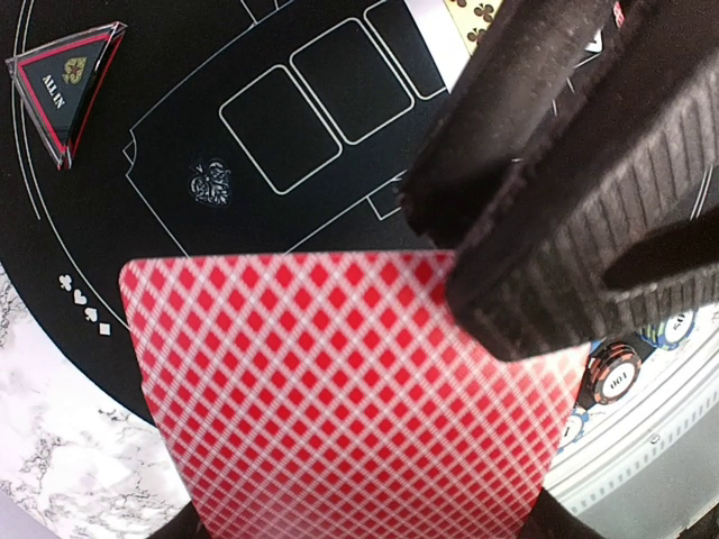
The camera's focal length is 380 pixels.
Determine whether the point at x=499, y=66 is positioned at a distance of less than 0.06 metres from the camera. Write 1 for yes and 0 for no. 1
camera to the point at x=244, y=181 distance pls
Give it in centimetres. 14.8
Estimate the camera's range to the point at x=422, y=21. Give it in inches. 5.1
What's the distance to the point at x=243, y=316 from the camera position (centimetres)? 4.2
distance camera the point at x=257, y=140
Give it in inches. 5.6
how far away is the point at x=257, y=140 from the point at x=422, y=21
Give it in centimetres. 8.4
